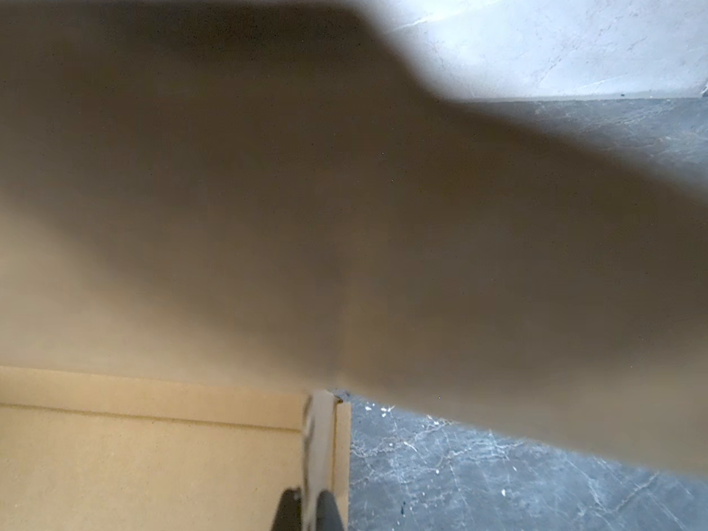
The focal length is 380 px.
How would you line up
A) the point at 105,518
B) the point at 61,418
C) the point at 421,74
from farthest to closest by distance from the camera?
the point at 421,74 > the point at 61,418 > the point at 105,518

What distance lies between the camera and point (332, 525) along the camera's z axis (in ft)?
0.246

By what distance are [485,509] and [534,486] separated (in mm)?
34

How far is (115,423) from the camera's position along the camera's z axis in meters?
0.225

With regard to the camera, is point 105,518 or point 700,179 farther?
point 700,179

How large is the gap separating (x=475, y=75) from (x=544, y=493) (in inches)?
17.35

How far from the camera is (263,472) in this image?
0.708 ft

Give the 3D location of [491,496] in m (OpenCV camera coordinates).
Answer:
(0.079, 0.127, 0.224)

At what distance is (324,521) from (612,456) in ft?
0.800

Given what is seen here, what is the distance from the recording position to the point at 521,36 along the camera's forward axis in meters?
0.477

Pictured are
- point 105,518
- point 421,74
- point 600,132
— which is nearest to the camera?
point 105,518

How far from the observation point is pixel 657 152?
0.439 metres

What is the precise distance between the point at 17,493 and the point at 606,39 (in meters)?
0.676

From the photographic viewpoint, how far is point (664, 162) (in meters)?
0.429

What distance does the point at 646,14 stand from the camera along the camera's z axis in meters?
0.476

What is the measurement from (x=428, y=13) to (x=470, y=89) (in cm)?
10.4

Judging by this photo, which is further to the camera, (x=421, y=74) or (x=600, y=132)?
(x=421, y=74)

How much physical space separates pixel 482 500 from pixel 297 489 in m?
0.179

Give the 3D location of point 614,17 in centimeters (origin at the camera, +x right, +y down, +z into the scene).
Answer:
(28.4, -25.4, 47.3)

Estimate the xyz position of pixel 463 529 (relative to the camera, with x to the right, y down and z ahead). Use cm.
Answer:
(6.0, 13.9, 21.2)

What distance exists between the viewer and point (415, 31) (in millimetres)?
464

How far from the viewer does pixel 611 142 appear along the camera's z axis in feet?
1.462

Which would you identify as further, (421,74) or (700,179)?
(421,74)
